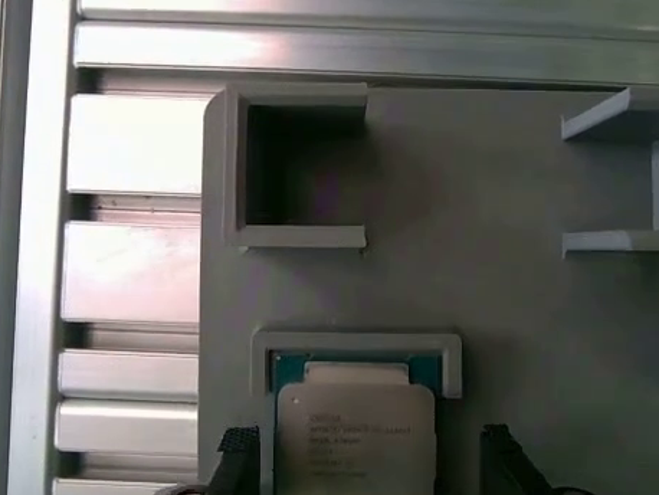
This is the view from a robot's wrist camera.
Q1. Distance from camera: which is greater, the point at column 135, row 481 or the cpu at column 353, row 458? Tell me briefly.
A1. The farther one is the point at column 135, row 481.

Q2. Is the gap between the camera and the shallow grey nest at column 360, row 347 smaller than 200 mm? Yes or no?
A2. Yes

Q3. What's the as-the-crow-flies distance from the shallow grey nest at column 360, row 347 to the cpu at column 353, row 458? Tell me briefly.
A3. roughly 29 mm

